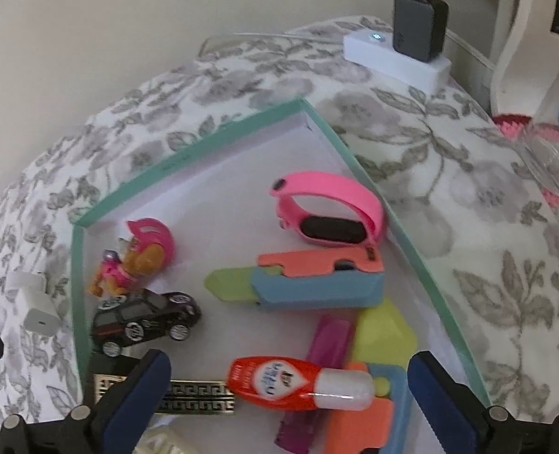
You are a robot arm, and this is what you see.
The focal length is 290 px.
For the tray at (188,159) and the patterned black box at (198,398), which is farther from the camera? Looks like the tray.
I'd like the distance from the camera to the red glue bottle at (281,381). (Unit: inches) About 4.7 in.
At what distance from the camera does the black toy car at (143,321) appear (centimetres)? The black toy car at (143,321) sits about 14.5 cm away.
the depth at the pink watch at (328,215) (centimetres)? Estimated at 19.3 cm.
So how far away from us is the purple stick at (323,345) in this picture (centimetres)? 14.5 cm, roughly.
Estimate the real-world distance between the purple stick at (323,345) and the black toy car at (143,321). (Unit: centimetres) 10.3 cm or so.
